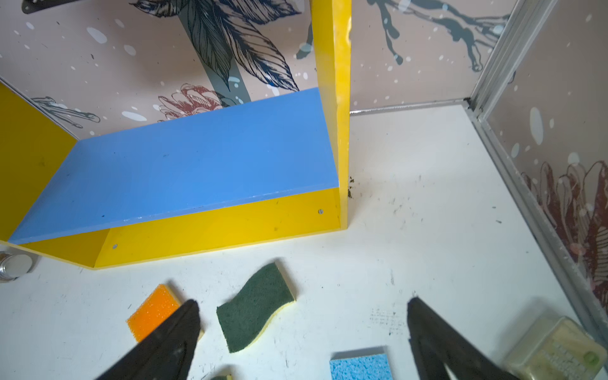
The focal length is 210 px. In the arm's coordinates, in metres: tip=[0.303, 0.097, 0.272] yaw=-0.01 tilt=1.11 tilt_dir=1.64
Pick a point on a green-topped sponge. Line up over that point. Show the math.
Green-topped sponge: at (245, 314)
Where the gripper would land: (328, 340)
Gap right in the image: about -0.119 m
Gap up in the image: about 0.030 m
Image right, in the arm's axes = (cos(yaw), sin(yaw)) = (cos(-0.01), sin(-0.01)) = (1.000, -0.010)
Image up, in the arm's axes = (-sin(yaw), cos(yaw)) = (0.010, 1.000)
Move = gap right * image right + gap up * image up = -0.119 * (1.000, -0.010) + 0.030 * (0.010, 1.000) = (-0.119, 0.031) m
Goal = tip + move = (0.303, 0.097) + (-0.119, 0.031) = (0.184, 0.128) m
Length of the move = sqrt((-0.119)^2 + 0.031^2) = 0.123 m
Lined up before moving (within 0.02 m)? 0.123 >= 0.02, so no
